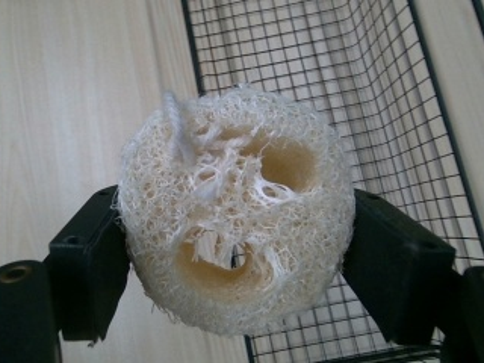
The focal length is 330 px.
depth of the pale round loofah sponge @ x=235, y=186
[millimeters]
About 77 mm from the camera.
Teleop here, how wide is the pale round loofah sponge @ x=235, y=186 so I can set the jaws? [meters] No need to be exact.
I'd estimate 0.06 m.
